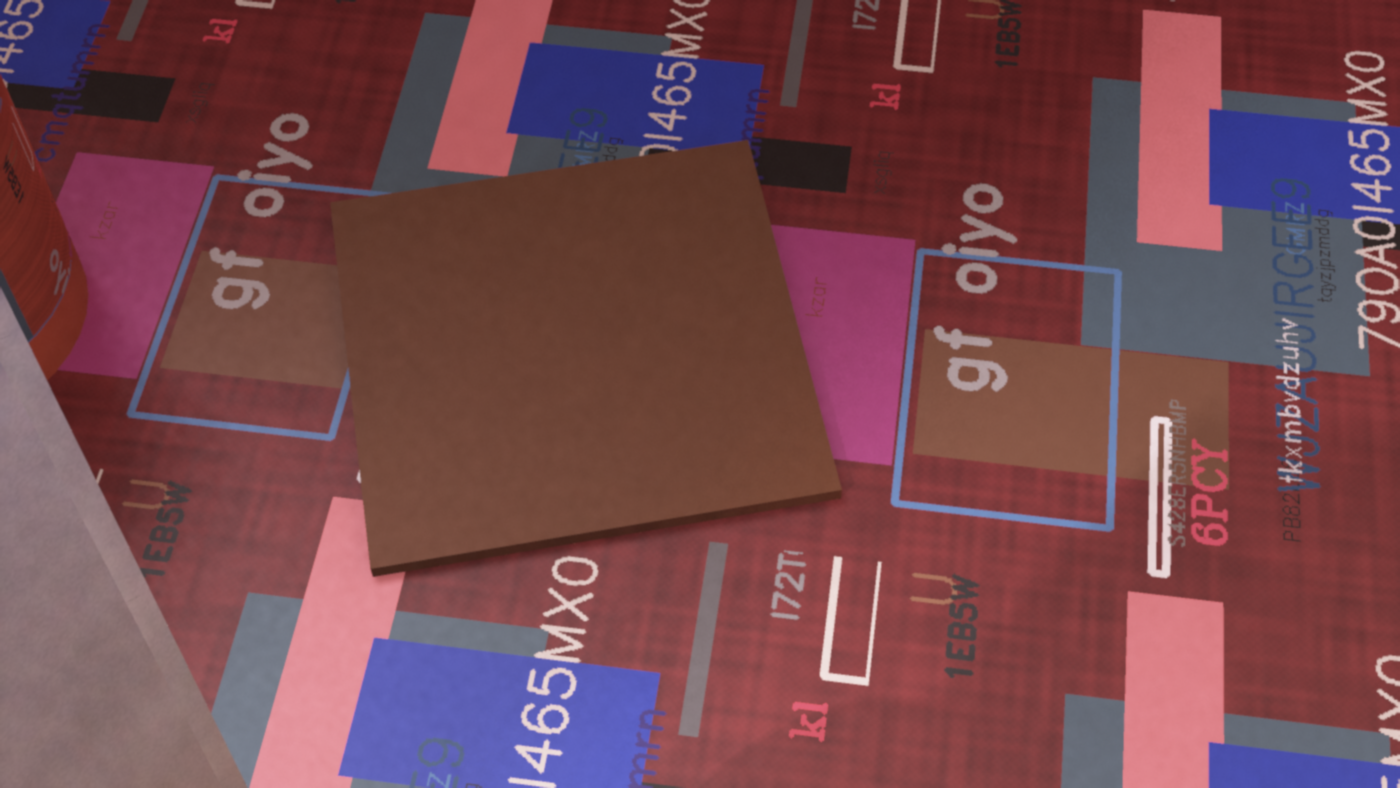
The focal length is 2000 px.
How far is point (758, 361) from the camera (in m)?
0.455
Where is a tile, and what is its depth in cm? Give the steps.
Pixel: (573, 358)
Endpoints: (351, 389), (794, 315)
Size in the image = √((794 − 351)² + (389 − 315)²) = 449 px
Real size ≈ 10.2 cm
Depth = focal length × real size / size in the image = 2000 × 10.2 / 449 = 45.4 cm
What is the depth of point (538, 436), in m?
0.444
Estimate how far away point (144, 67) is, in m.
0.513
